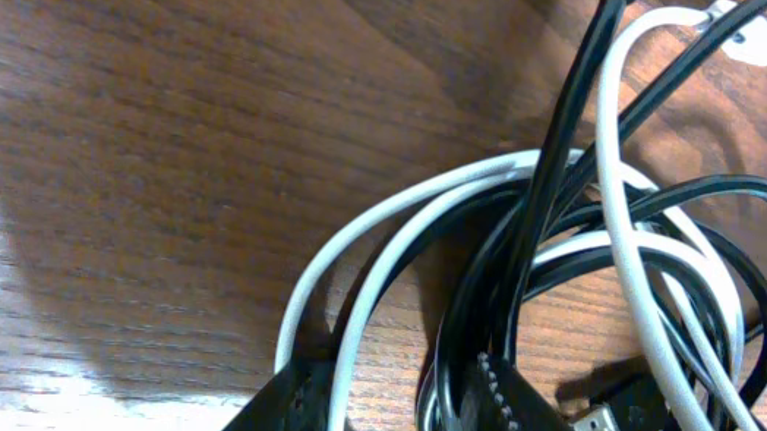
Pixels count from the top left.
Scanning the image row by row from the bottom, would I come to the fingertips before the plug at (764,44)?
Yes.
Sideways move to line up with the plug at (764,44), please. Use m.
Right 0.093 m.
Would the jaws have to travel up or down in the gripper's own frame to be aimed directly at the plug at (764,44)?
Up.
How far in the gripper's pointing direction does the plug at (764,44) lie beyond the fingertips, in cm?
5.4 cm.
